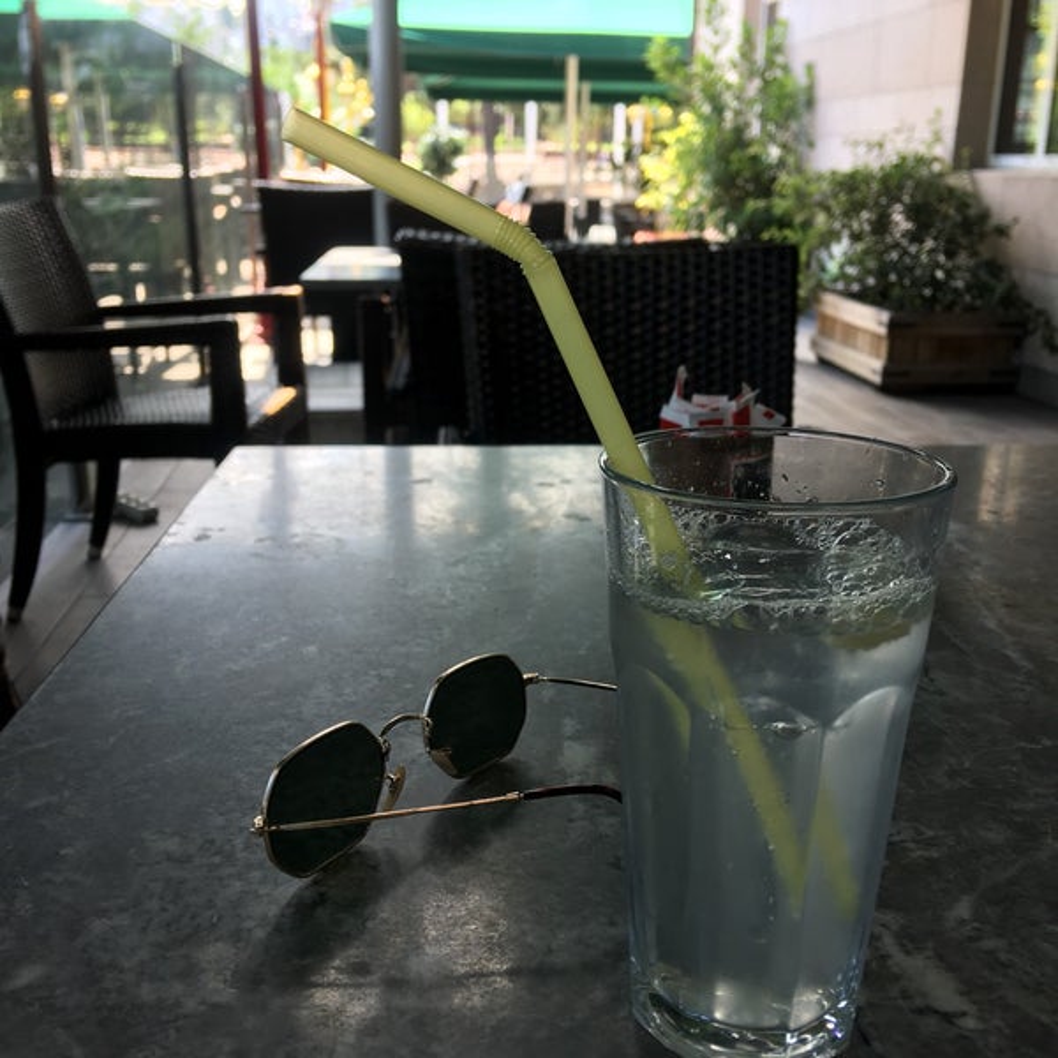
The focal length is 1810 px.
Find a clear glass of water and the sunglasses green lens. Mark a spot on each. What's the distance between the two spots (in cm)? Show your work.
Clear glass of water: at (766, 720), depth ≈ 45.2 cm
Sunglasses green lens: at (323, 796), depth ≈ 53.0 cm
Gap across the image ≈ 12.3 cm
Depth gap = 53.0 - 45.2 = 7.8 cm
Total distance = √(gap across the image² + depth gap²) = √(12.3² + 7.8²) = 14.6 cm
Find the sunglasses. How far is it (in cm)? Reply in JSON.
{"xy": [362, 774], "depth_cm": 54.4}
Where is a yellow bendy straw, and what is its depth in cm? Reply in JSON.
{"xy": [607, 434], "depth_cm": 46.7}
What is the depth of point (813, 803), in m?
0.454
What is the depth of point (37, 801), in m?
0.560
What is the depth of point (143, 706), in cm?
62.8
